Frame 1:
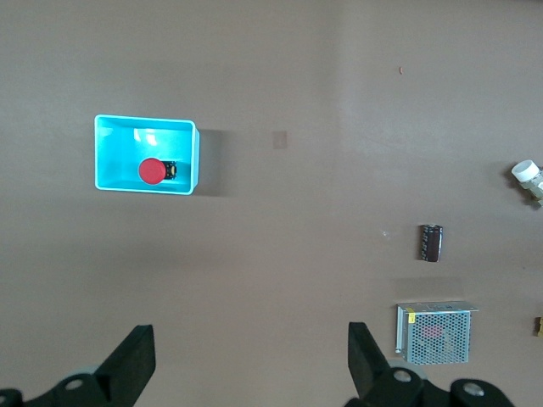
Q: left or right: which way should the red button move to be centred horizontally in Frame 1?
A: right
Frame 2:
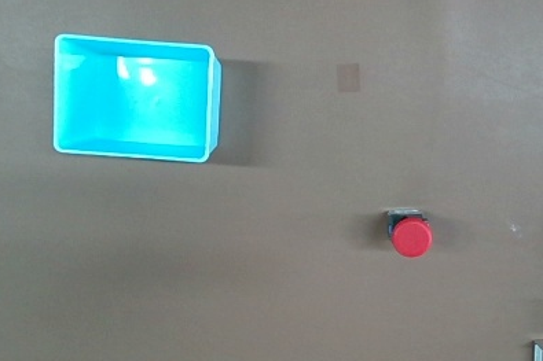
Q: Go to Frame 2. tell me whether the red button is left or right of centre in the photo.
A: right
